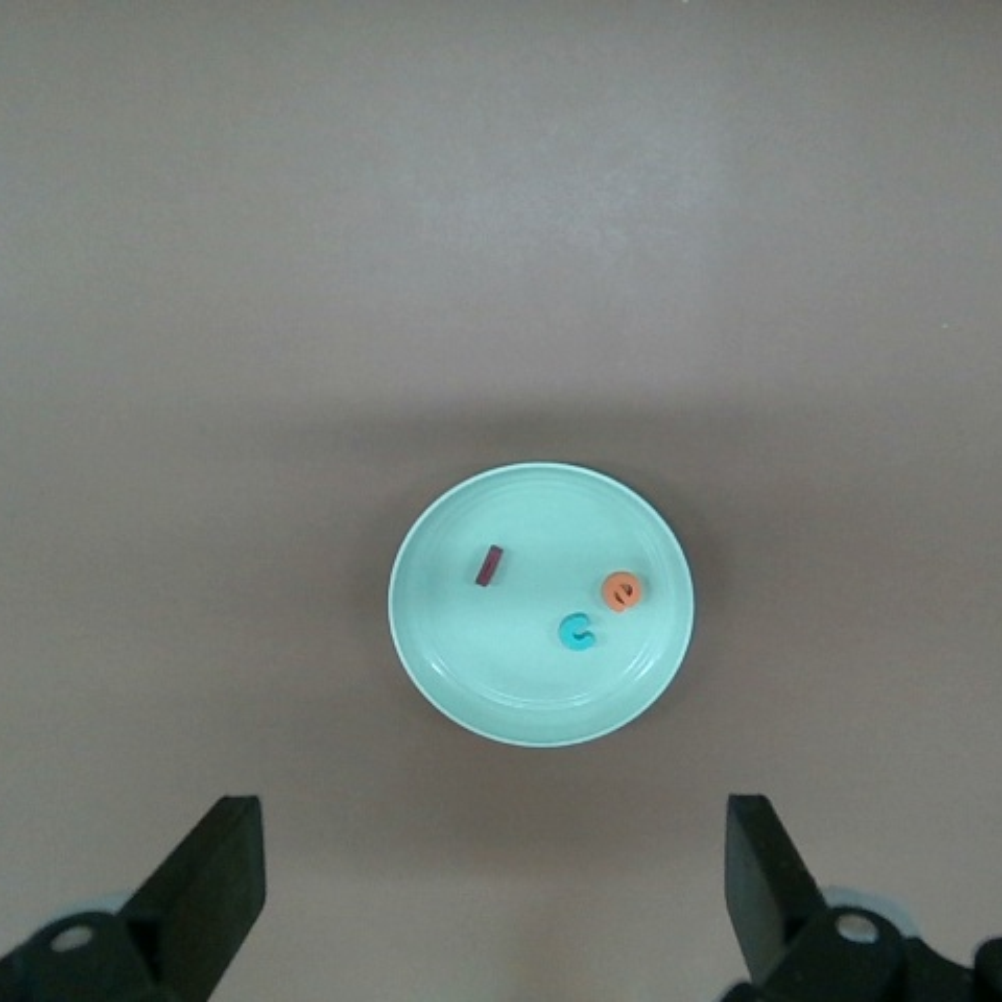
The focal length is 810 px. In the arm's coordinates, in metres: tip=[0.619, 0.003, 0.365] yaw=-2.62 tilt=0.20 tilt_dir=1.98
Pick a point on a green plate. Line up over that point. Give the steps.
Green plate: pixel (502, 666)
Spot straight below the gripper: (542, 440)
Offset right in the image ≈ -0.031 m
Offset up in the image ≈ -0.155 m
Image right, in the arm's axes = (cos(yaw), sin(yaw)) = (cos(-2.62), sin(-2.62)) = (-0.867, -0.498)
Image up, in the arm's axes = (-sin(yaw), cos(yaw)) = (0.498, -0.867)
Move = offset right * image right + offset up * image up = -0.031 * (-0.867, -0.498) + (-0.155) * (0.498, -0.867) = (-0.050, 0.150) m
Goal = tip + move = (0.619, 0.003) + (-0.050, 0.150) = (0.569, 0.153) m
Length of the move = sqrt((-0.050)^2 + 0.150^2) = 0.158 m
Lined up to begin with (within 0.02 m)? 0.158 >= 0.02, so no
